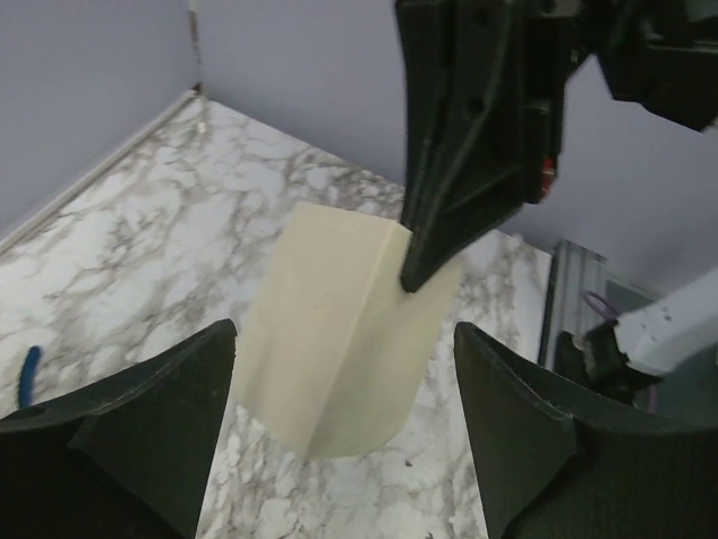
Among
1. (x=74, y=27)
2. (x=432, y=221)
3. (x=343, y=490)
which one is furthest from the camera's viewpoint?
(x=74, y=27)

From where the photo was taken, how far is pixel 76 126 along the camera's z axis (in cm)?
62.8

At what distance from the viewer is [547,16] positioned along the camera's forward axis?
17.8 cm

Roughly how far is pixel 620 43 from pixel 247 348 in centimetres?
25.9

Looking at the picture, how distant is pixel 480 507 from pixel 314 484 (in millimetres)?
200

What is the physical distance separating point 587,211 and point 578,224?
3.3 cm

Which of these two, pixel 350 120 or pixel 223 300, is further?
pixel 350 120

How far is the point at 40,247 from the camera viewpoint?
1.902 ft

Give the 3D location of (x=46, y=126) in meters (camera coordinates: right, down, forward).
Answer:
(-0.409, -0.188, 0.583)

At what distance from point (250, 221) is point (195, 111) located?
10.83 inches

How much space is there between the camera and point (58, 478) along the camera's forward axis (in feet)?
0.205

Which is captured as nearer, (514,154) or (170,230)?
(514,154)

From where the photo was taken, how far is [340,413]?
7.46 inches

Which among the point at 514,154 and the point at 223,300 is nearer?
the point at 514,154

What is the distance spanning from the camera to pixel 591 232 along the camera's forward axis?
78.7 cm

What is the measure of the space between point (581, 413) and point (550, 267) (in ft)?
2.542

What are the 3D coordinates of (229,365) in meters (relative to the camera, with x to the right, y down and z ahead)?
(-0.042, 0.031, 0.142)

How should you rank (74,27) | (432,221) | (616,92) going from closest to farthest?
(432,221) → (616,92) → (74,27)

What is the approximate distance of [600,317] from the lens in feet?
2.414

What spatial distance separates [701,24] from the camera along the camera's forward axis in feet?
0.726

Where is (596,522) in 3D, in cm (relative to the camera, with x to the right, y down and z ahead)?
(3.6, 3.8, 6.5)

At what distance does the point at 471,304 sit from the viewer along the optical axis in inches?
27.25

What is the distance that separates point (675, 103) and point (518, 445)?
0.806ft
